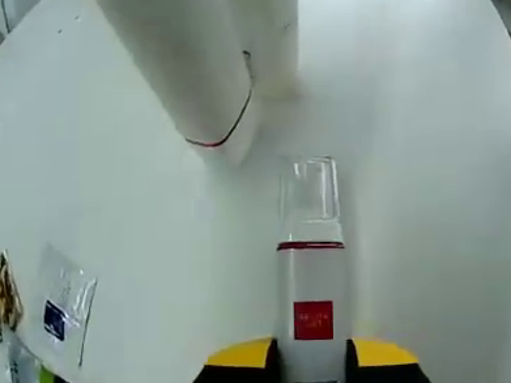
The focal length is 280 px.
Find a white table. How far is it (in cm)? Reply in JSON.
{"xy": [82, 162], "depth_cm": 15.5}
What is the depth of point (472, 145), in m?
0.157
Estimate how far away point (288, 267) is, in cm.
10.5
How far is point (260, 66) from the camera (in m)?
0.134
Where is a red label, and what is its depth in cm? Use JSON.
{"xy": [313, 320], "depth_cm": 9.8}
